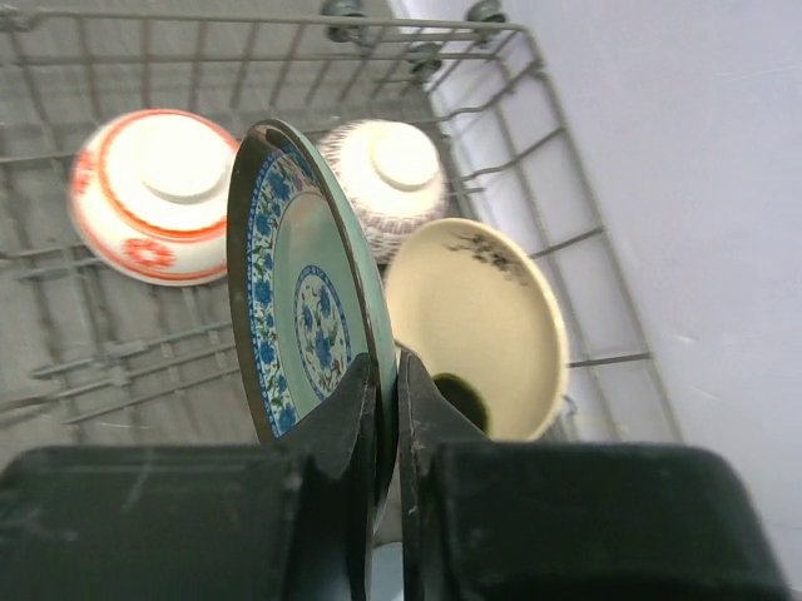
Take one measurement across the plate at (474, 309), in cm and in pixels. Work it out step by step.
Actual span ≈ 14.1 cm
Edges: (410, 236), (558, 410)
Span in the image = √((558 − 410)² + (410 − 236)²) = 228 px
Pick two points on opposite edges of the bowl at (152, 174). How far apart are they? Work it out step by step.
Actual span ≈ 9.8 cm
Edges: (142, 280), (159, 109)
Span in the image = √((159 − 142)² + (280 − 109)²) = 172 px
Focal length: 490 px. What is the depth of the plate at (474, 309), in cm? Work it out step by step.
Distance = focal length × actual span ÷ span in the image = 490 × 14.1 ÷ 228 = 30.3 cm
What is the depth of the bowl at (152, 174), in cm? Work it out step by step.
Distance = focal length × actual span ÷ span in the image = 490 × 9.8 ÷ 172 = 27.9 cm
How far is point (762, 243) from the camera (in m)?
0.292
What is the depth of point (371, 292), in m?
0.122
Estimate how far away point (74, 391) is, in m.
0.277
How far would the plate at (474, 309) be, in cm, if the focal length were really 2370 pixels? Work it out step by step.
Distance = focal length × actual span ÷ span in the image = 2370 × 14.1 ÷ 228 = 146.6 cm
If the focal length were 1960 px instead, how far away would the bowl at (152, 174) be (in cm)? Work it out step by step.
Distance = focal length × actual span ÷ span in the image = 1960 × 9.8 ÷ 172 = 111.7 cm
